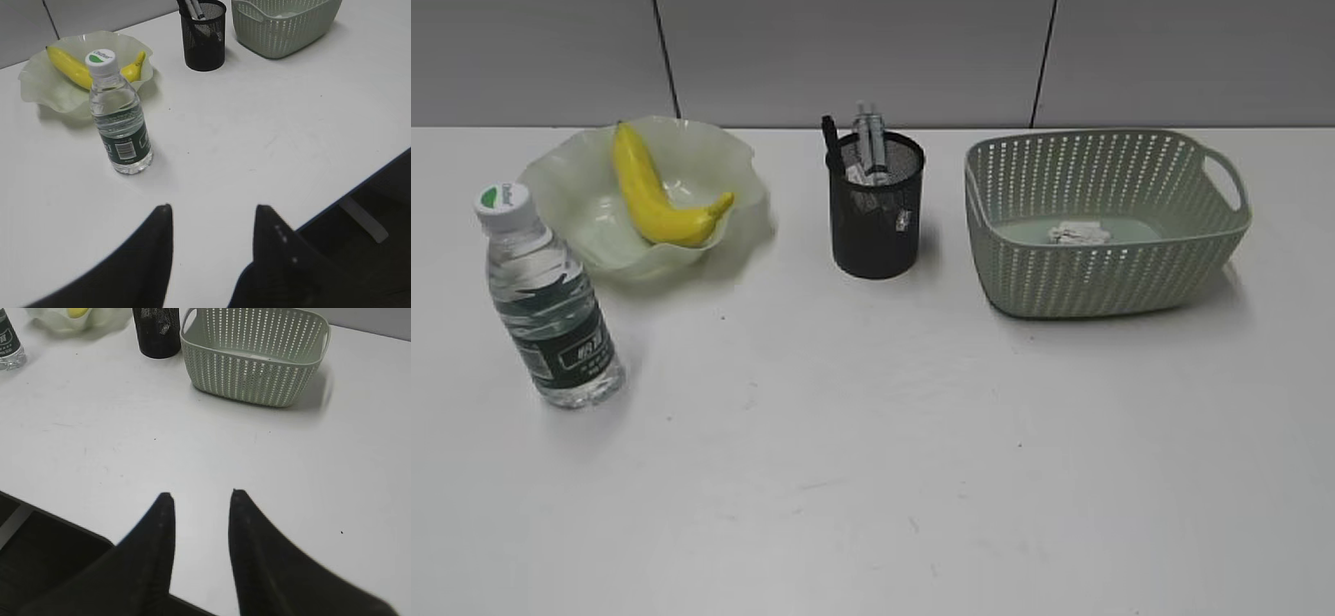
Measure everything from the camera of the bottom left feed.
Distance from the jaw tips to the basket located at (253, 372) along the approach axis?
Projected onto the approach axis, the distance from the fingertips to the basket located at (253, 372) comes to 33.0 centimeters.
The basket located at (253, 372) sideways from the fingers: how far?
The lateral shift required before the jaws line up with the basket located at (253, 372) is 7.4 centimeters to the right.
